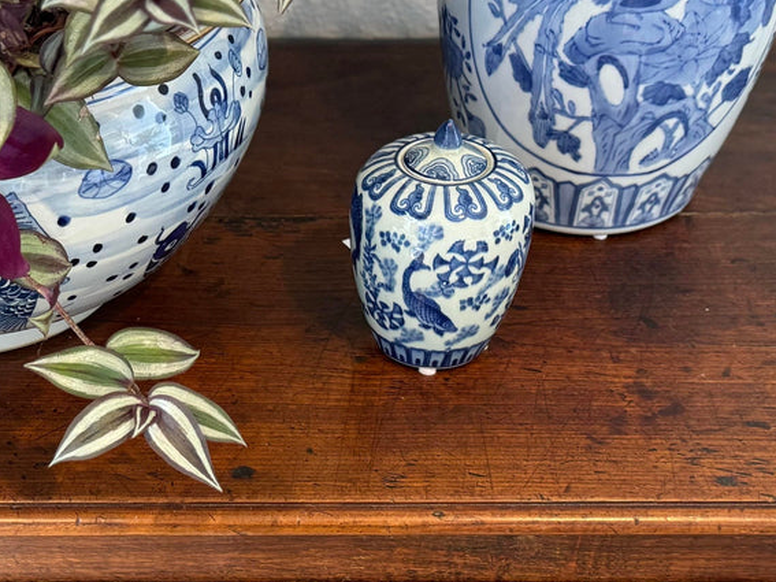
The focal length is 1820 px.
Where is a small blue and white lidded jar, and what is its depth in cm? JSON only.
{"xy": [438, 244], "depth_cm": 108.1}
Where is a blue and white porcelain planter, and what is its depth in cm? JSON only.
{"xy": [51, 201], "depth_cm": 104.3}
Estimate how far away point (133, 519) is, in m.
1.064
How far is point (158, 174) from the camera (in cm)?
106.8
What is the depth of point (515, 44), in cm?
117.9
